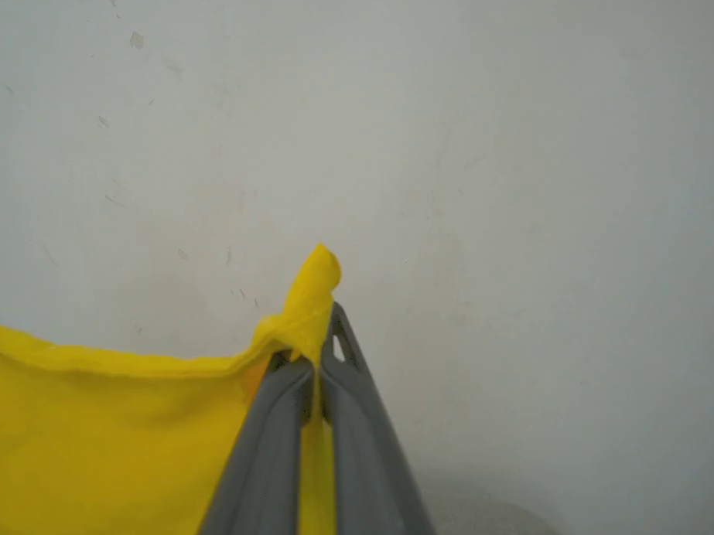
- How much distance separates the camera from the garment at <20, 426> (cm)? Just the number.
= 15.3
- Which one's further back, the surface at <609, 220> or the surface at <602, 440>?
= surface at <602, 440>
- What's the distance from my viewpoint to the surface at <288, 69> (cm)? Just the number.
= 39.4
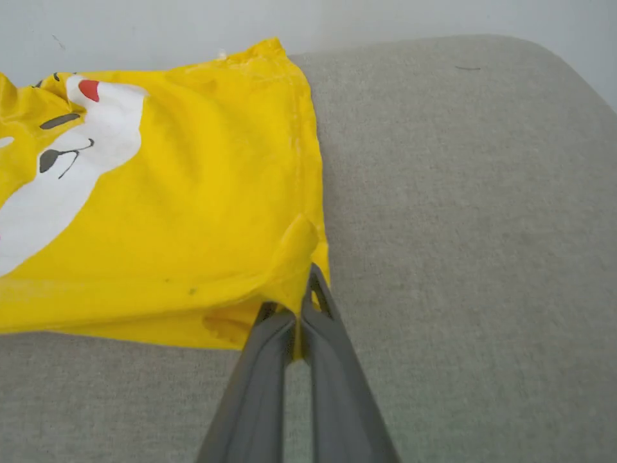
- How much distance separates the camera from the pale wall at <467, 20> (cm)? Just the number.
= 40.3
- Which one's further back, the surface at <163, 393> or the surface at <49, 177>?
= surface at <49, 177>
- What's the distance from my viewpoint to the surface at <29, 210> (cm)? Just the number.
= 18.6
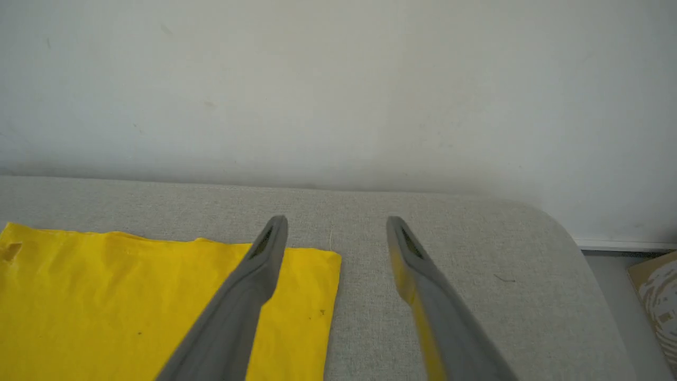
- How much distance separates the camera from the white wall at <339, 79> (cm)? Just the number.
= 28.7
- Which one's further back, the surface at <622, 142> or the surface at <582, 234>?
= surface at <582, 234>
- What's the distance from my viewpoint to the surface at <263, 205> (cm)? Just the number.
= 29.6
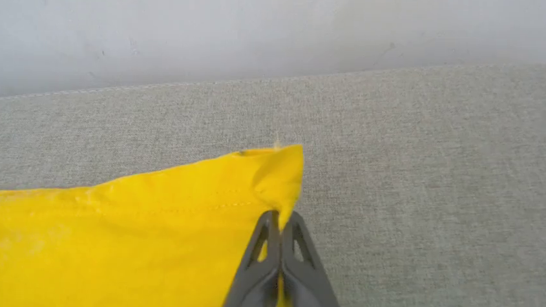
- How much distance separates the camera from the surface at <83, 17> (cm)? Just the number.
= 27.2
- Which one's further back, the surface at <178, 170> or the pale wall at <257, 6>?
= pale wall at <257, 6>
- What's the distance from my viewpoint to the surface at <39, 301> (cm)? Just the number.
= 14.7
